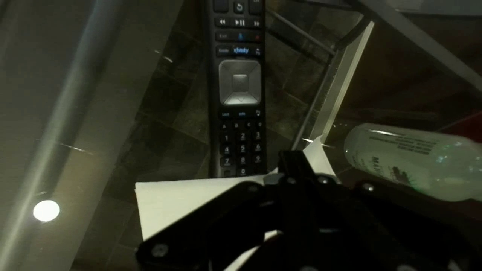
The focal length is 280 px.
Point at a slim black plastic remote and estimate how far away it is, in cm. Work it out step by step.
Pixel: (233, 16)
Endpoints: (208, 88), (264, 88)
Size in pixels = 264 - 208 = 56 px
Physical size ≈ 4.4 cm
Depth = focal length · physical size / size in pixels = 280 · 4.4 / 56 = 22.0 cm
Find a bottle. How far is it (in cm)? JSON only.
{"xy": [429, 161], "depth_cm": 19.9}
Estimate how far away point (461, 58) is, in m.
0.334
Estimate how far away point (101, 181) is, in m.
0.219
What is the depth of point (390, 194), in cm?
11.4
